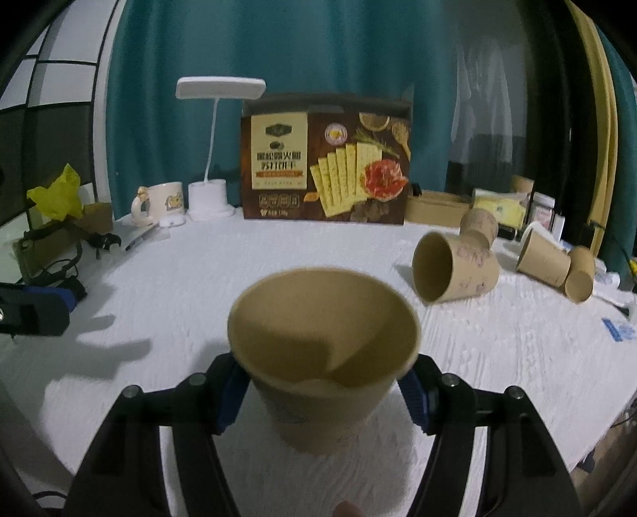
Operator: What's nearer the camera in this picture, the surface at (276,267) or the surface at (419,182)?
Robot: the surface at (276,267)
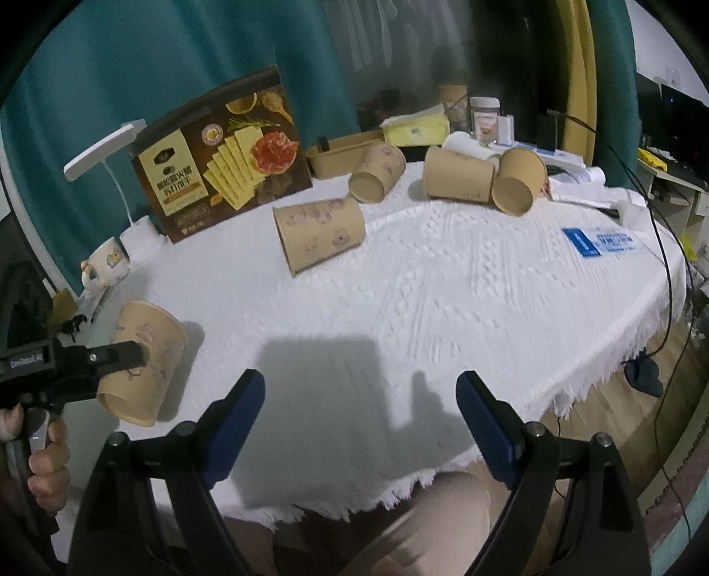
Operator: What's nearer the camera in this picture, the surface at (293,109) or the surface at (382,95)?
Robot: the surface at (293,109)
